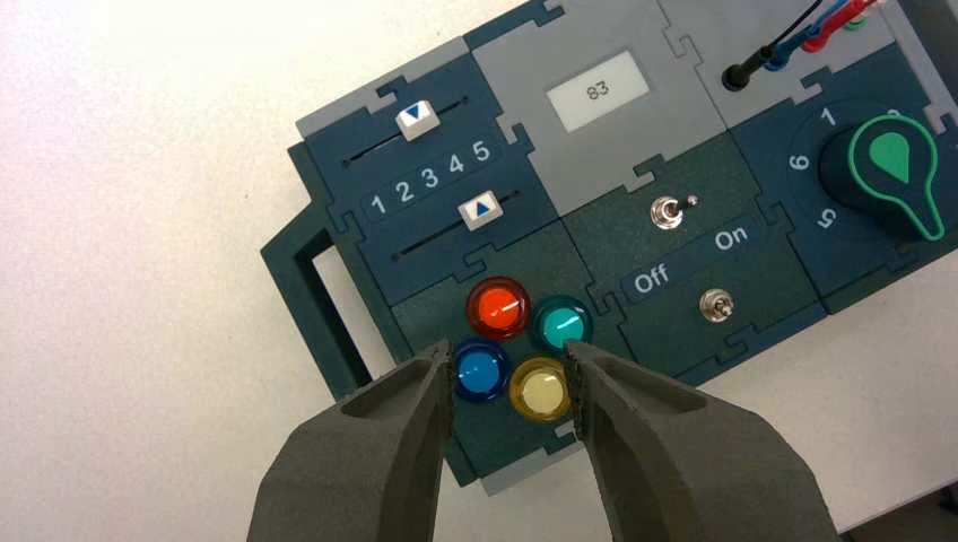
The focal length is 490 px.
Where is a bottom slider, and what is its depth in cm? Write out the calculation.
Pixel: (479, 210)
Edges: (463, 220), (498, 201)
Apparent span = sqrt((498 - 463)^2 + (220 - 201)^2) = 40 px
Real span ≈ 2.0 cm
Distance = focal length * real span / apparent span = 490 * 2.0 / 40 = 24.5 cm
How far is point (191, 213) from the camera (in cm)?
34.7
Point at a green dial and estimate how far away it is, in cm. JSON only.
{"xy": [893, 169], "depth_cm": 23.1}
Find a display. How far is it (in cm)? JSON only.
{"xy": [598, 92], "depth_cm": 25.6}
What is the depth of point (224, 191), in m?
0.35
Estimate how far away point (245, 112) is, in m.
0.35
